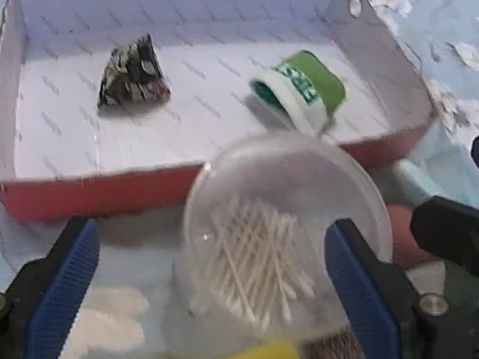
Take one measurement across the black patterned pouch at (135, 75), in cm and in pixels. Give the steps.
Actual size ≈ 4.2 cm
Edges: (99, 88), (159, 67)
Size in the image = √((159 - 99)² + (88 - 67)²) = 64 px
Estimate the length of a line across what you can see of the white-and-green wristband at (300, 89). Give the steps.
Actual size ≈ 5.6 cm
Edges: (275, 65), (332, 121)
Size in the image = √((332 - 275)² + (121 - 65)²) = 80 px
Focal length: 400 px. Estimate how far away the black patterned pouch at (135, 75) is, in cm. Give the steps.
Depth = focal length × actual size / size in the image = 400 × 4.2 / 64 = 26.2 cm
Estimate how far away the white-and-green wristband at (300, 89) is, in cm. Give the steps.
Depth = focal length × actual size / size in the image = 400 × 5.6 / 80 = 28.0 cm
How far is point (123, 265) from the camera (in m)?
0.204
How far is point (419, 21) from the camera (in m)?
0.410
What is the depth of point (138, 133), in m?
0.256
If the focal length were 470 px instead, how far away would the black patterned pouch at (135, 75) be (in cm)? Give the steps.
Depth = focal length × actual size / size in the image = 470 × 4.2 / 64 = 30.8 cm
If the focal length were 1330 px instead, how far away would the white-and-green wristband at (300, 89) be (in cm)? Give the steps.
Depth = focal length × actual size / size in the image = 1330 × 5.6 / 80 = 93.1 cm
